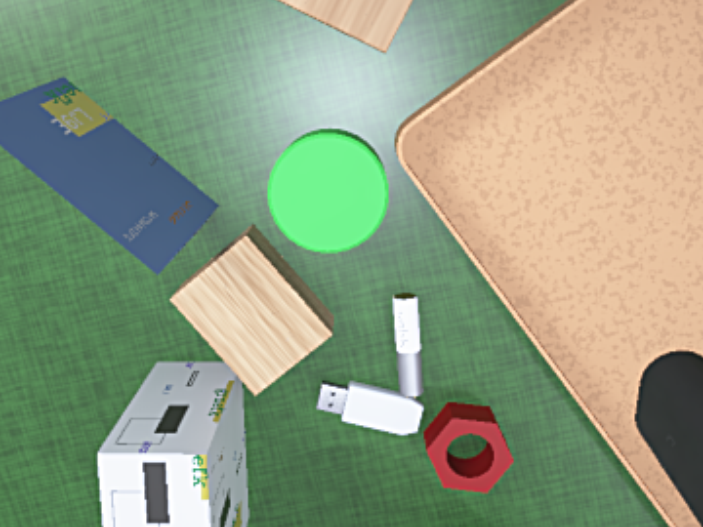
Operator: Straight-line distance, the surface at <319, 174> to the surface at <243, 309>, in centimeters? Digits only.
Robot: 7
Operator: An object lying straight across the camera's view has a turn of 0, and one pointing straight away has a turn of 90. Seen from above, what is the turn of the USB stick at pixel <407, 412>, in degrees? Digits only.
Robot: 13
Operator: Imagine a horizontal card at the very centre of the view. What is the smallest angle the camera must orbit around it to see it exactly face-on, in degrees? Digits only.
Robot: 15
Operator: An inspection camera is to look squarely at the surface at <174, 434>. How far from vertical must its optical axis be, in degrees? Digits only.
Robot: 90
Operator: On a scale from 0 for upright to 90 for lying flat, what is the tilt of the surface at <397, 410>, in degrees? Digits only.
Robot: 89
